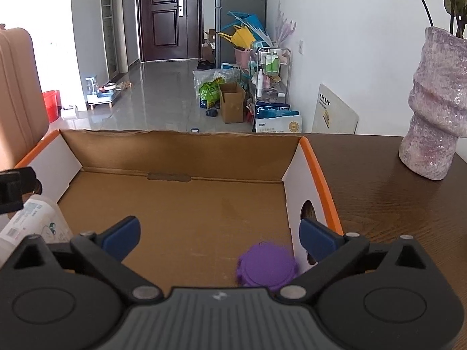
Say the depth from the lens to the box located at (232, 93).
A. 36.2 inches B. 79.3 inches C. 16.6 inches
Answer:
B. 79.3 inches
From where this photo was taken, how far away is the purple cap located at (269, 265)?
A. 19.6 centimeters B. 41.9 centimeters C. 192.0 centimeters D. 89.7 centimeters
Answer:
A. 19.6 centimeters
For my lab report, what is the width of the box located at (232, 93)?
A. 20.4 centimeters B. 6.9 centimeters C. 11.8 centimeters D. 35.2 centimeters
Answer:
A. 20.4 centimeters
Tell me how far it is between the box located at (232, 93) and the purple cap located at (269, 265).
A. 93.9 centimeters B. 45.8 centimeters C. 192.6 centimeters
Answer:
C. 192.6 centimeters
